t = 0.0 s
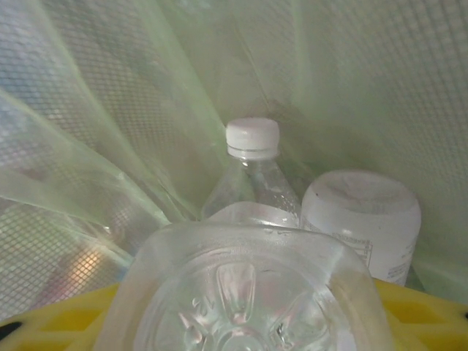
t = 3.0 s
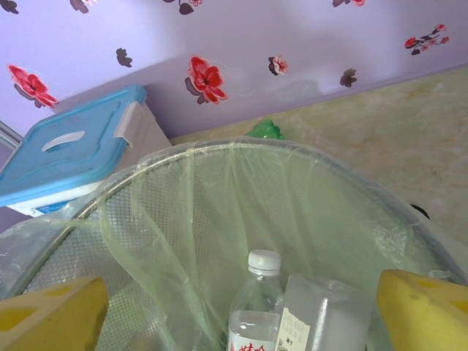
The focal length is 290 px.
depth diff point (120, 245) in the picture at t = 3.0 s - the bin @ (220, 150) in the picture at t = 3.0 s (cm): 3.3
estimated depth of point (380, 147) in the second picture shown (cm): 47.4
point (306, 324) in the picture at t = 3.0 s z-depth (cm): 21.5
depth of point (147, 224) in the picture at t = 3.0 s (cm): 23.5
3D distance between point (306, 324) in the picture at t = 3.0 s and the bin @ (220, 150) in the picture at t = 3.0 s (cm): 14.6
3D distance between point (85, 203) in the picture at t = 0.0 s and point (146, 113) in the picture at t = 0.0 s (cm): 6.5
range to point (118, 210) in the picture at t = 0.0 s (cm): 18.9
